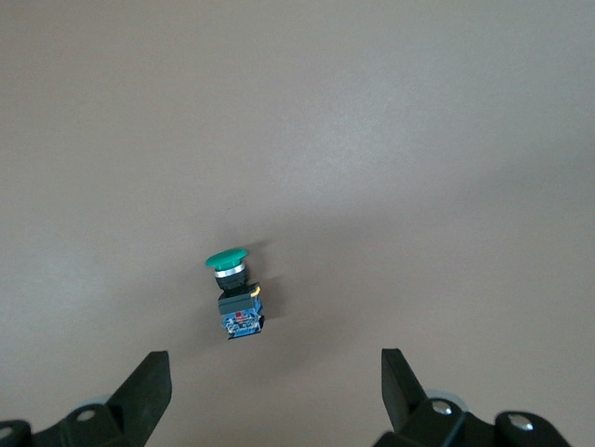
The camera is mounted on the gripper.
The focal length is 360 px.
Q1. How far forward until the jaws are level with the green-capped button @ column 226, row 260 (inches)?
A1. 6.6

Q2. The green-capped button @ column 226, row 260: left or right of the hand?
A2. left

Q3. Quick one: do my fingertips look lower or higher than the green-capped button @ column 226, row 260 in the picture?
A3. lower

